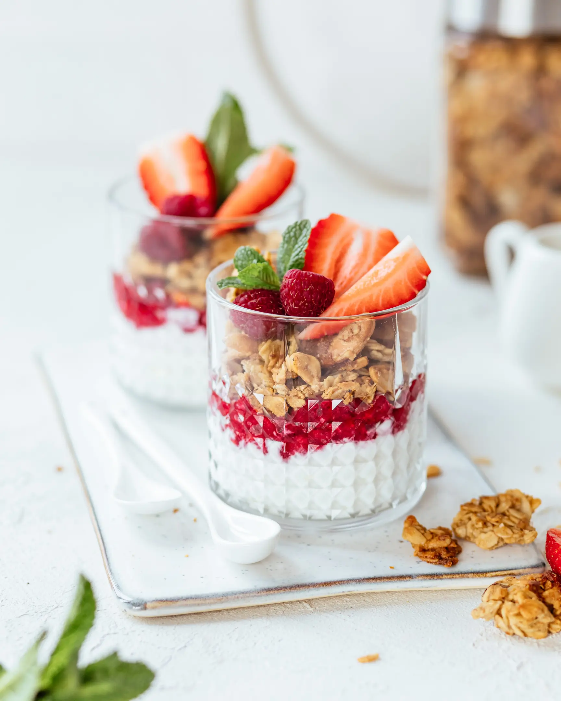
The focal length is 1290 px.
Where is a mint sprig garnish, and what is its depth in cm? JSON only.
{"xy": [227, 144], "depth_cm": 58.3}
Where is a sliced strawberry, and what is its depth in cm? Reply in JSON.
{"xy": [379, 288], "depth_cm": 45.6}
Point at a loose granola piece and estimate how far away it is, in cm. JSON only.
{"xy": [497, 519], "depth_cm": 46.6}
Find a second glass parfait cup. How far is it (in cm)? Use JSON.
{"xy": [316, 413], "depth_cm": 45.1}
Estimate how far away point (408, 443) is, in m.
0.477
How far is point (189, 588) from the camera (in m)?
0.438
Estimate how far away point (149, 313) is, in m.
0.556
